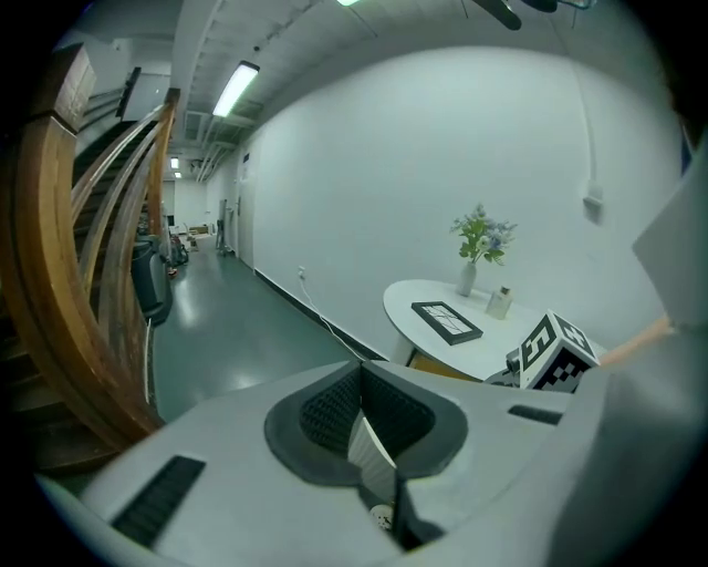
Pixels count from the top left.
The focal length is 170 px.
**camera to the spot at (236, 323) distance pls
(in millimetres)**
1230

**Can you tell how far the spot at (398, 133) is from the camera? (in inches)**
29.3

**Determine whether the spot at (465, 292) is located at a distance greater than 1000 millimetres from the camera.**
No

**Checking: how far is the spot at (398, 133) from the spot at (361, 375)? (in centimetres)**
112.9

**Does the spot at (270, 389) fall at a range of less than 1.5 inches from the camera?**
No

